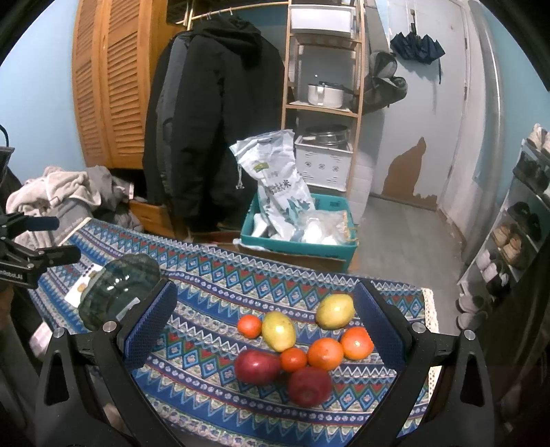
1. depth of the plate @ (116, 289)
43cm
2. farther from camera: the surface at (111, 146) or the surface at (328, 292)?
the surface at (111, 146)
3. The surface at (368, 95): less than 140cm from camera? Answer yes or no.
yes
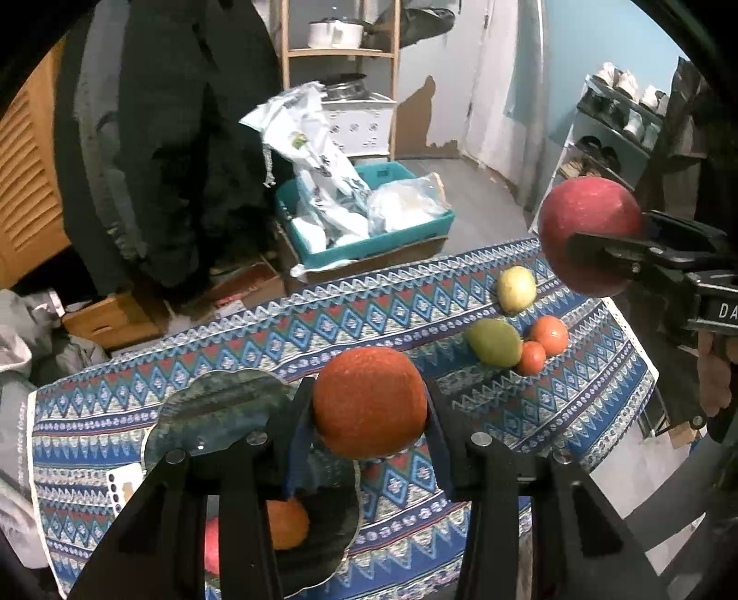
4. depth of the green fruit @ (493, 342)
33cm
5. farther from camera: the surface at (308, 530) or the plate @ (221, 405)?
the plate @ (221, 405)
6. The surface at (247, 275): less than 120cm from camera? Answer yes or no.
yes
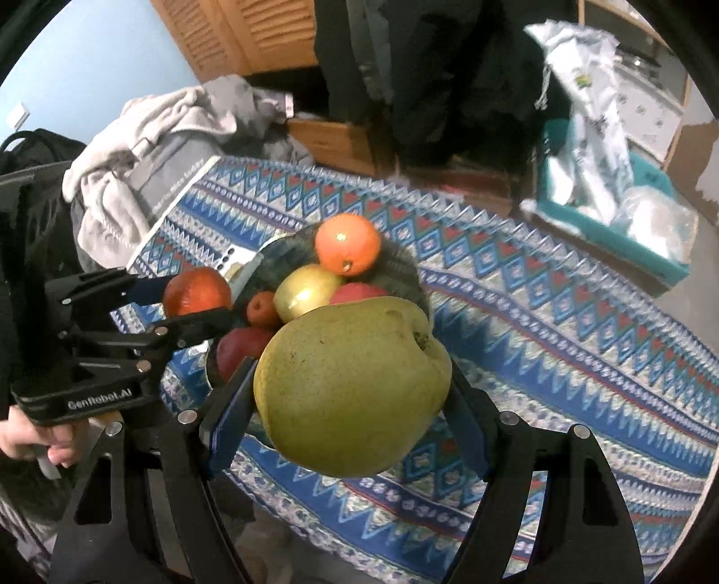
7. depth of the big green pear @ (353, 386)
8cm
8. farther from camera: the surface at (484, 378) or the surface at (366, 499)?
the surface at (484, 378)
9. The bowl @ (404, 269): less than 20cm from camera? Answer yes or no.
no
